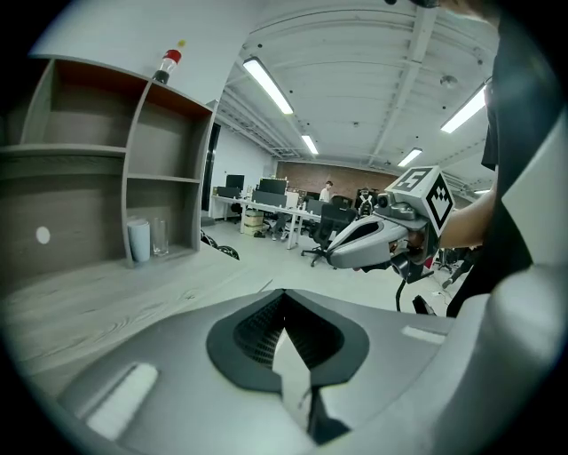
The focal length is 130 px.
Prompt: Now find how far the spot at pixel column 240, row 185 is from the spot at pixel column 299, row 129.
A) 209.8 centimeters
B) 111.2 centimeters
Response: A

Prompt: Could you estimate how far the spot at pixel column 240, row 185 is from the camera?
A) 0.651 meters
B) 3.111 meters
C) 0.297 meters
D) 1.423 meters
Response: B

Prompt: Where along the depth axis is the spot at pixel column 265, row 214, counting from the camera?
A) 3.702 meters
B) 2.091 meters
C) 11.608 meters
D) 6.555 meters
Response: A

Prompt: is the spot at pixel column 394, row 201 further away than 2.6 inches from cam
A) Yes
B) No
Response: A

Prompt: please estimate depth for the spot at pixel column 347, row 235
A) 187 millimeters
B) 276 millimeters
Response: A

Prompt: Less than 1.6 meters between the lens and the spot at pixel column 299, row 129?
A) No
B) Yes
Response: A

